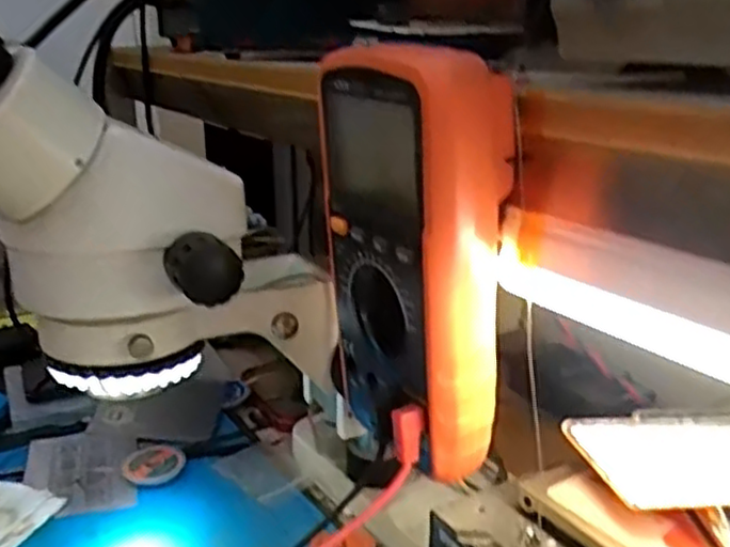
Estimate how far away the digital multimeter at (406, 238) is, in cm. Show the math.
Opposite edges: (437, 47), (437, 480)
Physical span ≈ 18.8 cm
Span in pixels = 480 − 47 = 433 px
Focal length ≈ 770 px
Depth = focal length × physical span / span in pixels = 770 × 18.8 / 433 = 33.4 cm
